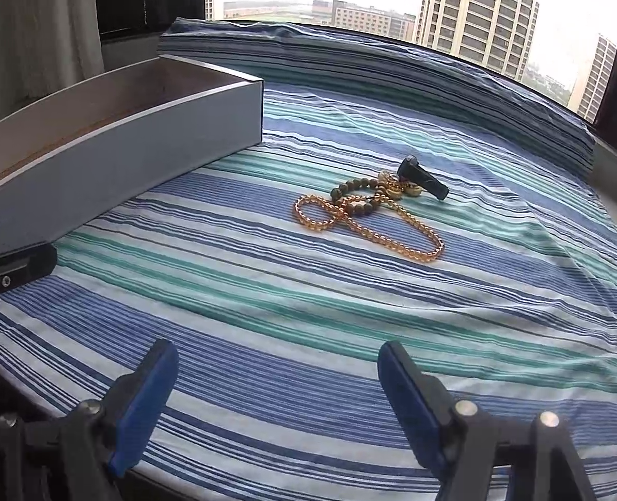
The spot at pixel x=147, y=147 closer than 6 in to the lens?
nope
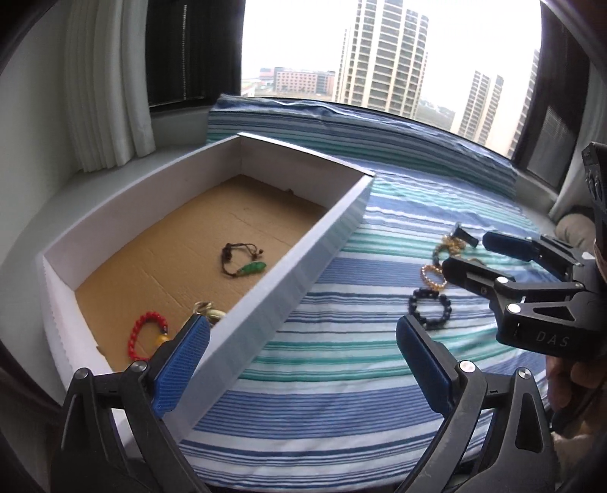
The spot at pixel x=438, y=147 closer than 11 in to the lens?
nope
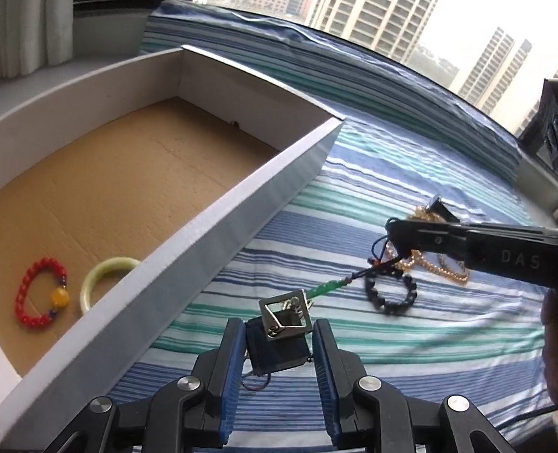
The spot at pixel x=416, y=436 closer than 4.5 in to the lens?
yep
